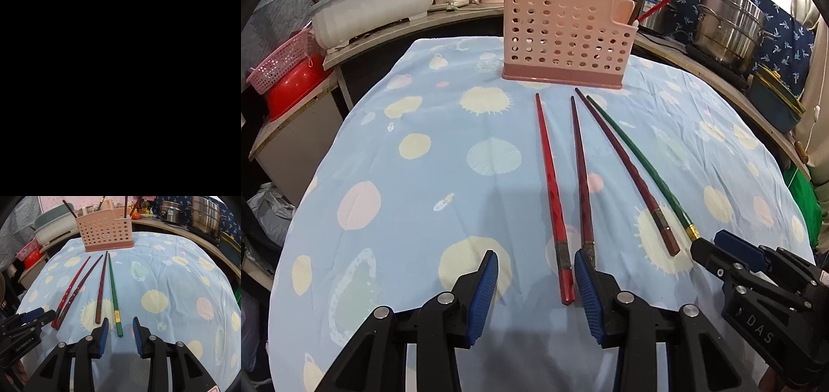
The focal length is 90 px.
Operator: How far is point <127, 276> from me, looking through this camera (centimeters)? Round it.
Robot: 19 cm
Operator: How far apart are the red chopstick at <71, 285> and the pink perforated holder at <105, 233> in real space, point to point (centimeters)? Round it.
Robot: 20 cm
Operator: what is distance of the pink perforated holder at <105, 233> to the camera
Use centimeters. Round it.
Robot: 25 cm
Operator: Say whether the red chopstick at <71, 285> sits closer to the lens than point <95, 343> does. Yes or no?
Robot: no
